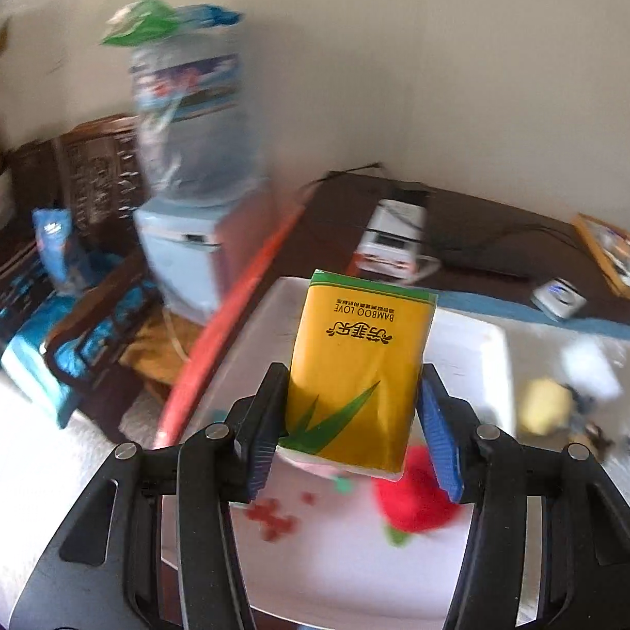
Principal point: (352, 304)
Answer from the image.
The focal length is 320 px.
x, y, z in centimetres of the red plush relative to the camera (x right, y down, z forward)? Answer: (4.2, 13.6, 17.7)
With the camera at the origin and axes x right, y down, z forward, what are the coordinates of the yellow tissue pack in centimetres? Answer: (0.4, 1.3, 11.1)
